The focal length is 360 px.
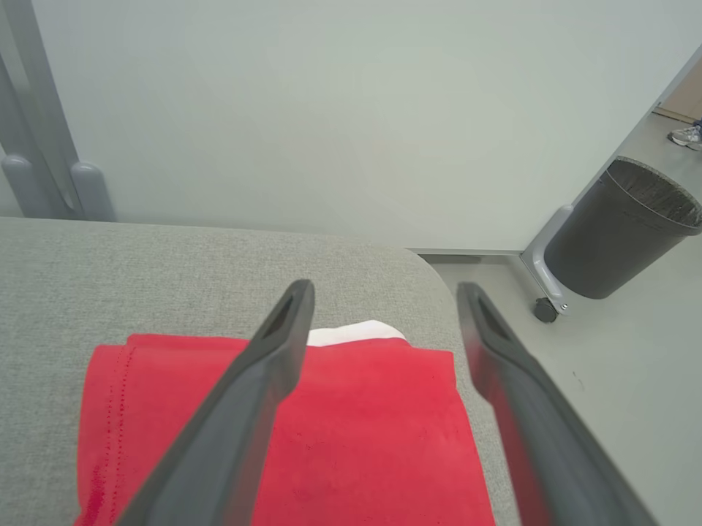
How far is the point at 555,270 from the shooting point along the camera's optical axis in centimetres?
93.5

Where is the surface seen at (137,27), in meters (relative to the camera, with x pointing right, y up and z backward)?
(-0.253, 0.280, -0.429)

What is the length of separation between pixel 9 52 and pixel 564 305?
104.3 cm

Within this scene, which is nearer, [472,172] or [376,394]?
[376,394]

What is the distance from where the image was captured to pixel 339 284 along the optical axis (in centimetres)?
34.1

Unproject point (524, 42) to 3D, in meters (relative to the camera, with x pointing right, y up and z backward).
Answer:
(0.266, 0.338, -0.529)

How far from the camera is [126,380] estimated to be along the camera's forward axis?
0.580ft

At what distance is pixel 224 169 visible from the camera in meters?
0.592

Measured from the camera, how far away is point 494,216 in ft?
2.673

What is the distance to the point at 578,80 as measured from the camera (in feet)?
1.955

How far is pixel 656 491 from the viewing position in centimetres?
60.0

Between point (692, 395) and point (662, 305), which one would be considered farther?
point (662, 305)

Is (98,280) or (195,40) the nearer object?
(98,280)

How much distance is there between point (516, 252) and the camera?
3.091ft

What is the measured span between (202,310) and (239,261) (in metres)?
0.063

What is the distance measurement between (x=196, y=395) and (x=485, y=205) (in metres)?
0.732

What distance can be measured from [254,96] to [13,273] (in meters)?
0.362
